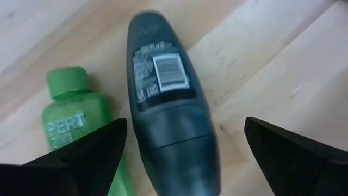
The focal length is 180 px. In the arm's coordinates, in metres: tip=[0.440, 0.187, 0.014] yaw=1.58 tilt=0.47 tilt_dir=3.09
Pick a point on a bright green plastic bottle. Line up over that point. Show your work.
Bright green plastic bottle: at (71, 117)
Spot straight below the gripper: (189, 127)
Gap right in the picture ≈ -0.066 m
Gap up in the picture ≈ 0.006 m
Picture right, in the arm's axes = (cos(yaw), sin(yaw)) = (cos(1.58), sin(1.58)) = (-0.009, 1.000)
Picture up, in the arm's axes = (-sin(yaw), cos(yaw)) = (-1.000, -0.009)
Move = gap right × picture right + gap up × picture up = -0.066 × (-0.009, 1.000) + 0.006 × (-1.000, -0.009) = (-0.005, -0.066) m
Target = tip + move = (0.440, 0.187) + (-0.005, -0.066) = (0.435, 0.121) m
Length of the move = √((-0.005)² + (-0.066)²) = 0.066 m
Lined up already (within 0.02 m)? 0.066 ≥ 0.02, so no
